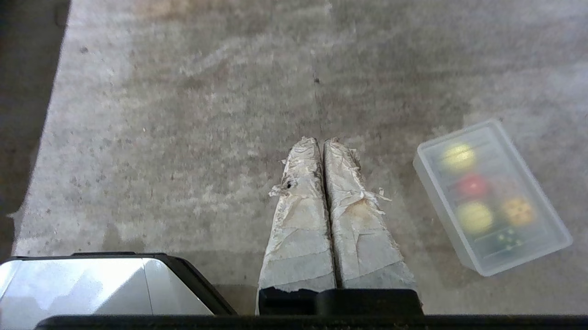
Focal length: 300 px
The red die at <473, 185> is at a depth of 23.2 inches.
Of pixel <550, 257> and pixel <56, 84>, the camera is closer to pixel <550, 257>.
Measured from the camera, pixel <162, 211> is 26.7 inches away.
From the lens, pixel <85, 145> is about 29.3 inches away.
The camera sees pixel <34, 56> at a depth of 33.1 inches.
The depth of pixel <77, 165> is 28.8 inches.
